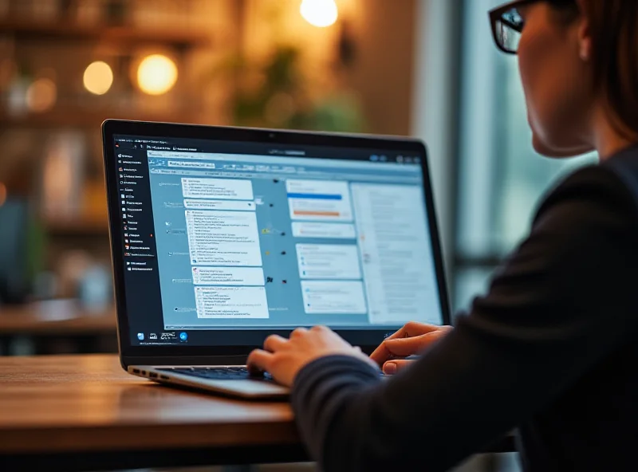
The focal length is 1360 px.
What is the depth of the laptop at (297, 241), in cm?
122.3
